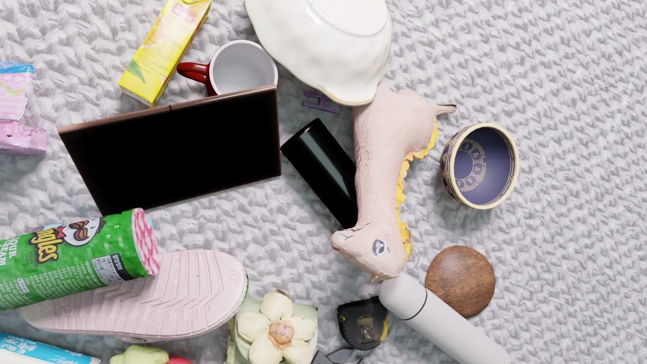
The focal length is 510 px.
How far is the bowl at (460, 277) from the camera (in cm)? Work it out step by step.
Opposite edges: (434, 256), (490, 300)
Actual span: about 10.0 cm
Span in pixels = sqrt((490 - 434)^2 + (300 - 256)^2) = 71 px
Depth = focal length * actual span / span in pixels = 510 * 10.0 / 71 = 71.8 cm
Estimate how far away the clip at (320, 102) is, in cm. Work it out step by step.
Opposite edges: (301, 103), (339, 112)
Actual span: about 4.9 cm
Span in pixels = sqrt((339 - 301)^2 + (112 - 103)^2) = 39 px
Depth = focal length * actual span / span in pixels = 510 * 4.9 / 39 = 64.1 cm
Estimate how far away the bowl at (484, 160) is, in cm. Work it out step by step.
Opposite edges: (479, 123), (479, 209)
Actual span: about 11.6 cm
Span in pixels = 209 - 123 = 86 px
Depth = focal length * actual span / span in pixels = 510 * 11.6 / 86 = 68.8 cm
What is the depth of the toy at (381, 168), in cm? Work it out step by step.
Opposite edges: (410, 90), (354, 264)
Actual span: about 21.9 cm
Span in pixels = sqrt((410 - 354)^2 + (264 - 90)^2) = 183 px
Depth = focal length * actual span / span in pixels = 510 * 21.9 / 183 = 61.0 cm
